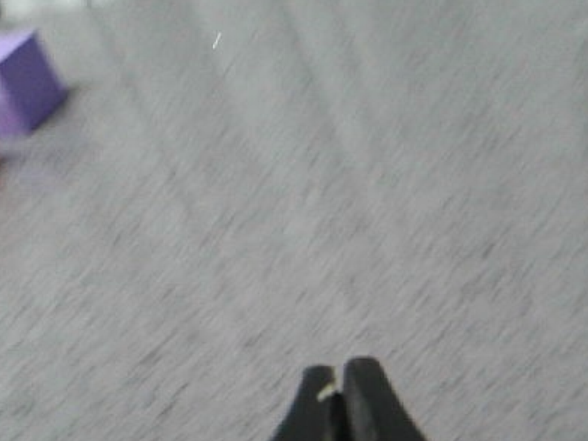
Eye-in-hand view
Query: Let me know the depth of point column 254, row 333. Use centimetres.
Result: 35.0 cm.
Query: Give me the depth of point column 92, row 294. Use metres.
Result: 0.413 m.
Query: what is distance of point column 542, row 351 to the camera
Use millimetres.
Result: 292 mm.
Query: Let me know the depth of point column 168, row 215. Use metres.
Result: 0.454 m.
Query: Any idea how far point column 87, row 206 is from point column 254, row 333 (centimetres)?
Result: 19.4 cm.
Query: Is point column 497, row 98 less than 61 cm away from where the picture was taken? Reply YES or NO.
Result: YES.
